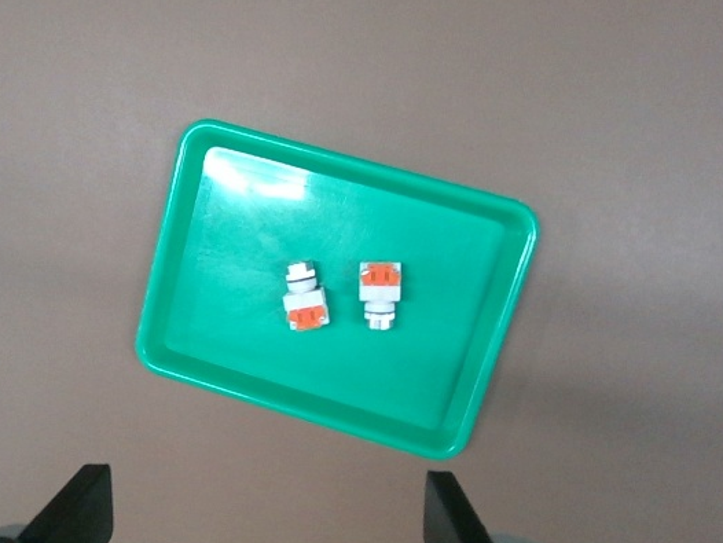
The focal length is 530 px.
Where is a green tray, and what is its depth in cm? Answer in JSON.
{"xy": [260, 204], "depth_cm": 52.0}
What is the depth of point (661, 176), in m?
0.47
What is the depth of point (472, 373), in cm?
50.1
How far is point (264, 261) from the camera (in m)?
0.53
